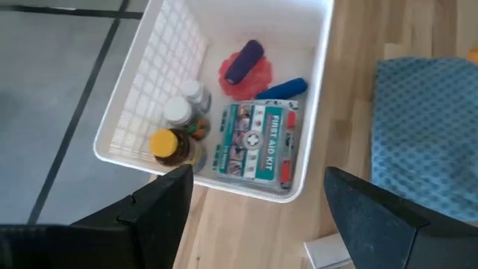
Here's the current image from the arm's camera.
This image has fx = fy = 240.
> If the photo were rotated 180 degrees, would the red disc be to the right or left of the amber bottle near x=169, y=146?
left
> If objects are stored in an array ordered by image column, with index 0 at the left, which gets the last index: the amber bottle near x=169, y=146 or the red disc?
the red disc
